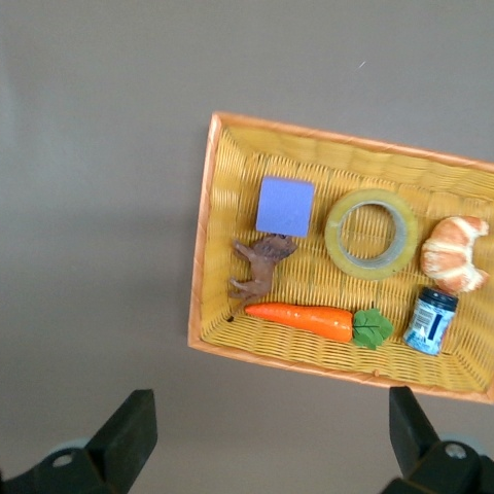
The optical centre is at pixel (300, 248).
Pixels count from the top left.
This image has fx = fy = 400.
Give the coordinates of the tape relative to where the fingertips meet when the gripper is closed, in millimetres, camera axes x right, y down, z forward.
(105, -36, 319)
